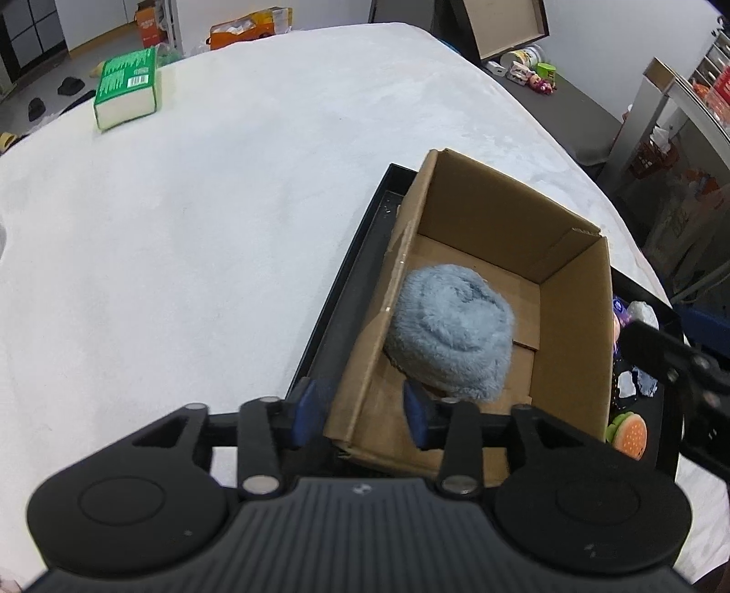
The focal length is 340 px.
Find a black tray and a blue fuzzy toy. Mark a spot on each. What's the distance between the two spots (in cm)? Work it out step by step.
Black tray: pixel (338, 326), depth ~ 24.8 cm
Blue fuzzy toy: pixel (450, 334), depth ~ 17.6 cm
Difference across the image ~ 6.4 cm
Depth difference = 24.8 - 17.6 = 7.2 cm
Total distance = sqrt(difference across the image**2 + depth difference**2) = sqrt(6.4**2 + 7.2**2) = 9.6 cm
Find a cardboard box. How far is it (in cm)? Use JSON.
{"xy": [462, 213], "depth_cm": 24.7}
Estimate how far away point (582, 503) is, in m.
0.047
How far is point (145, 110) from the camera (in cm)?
34.2
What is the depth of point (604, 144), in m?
0.501
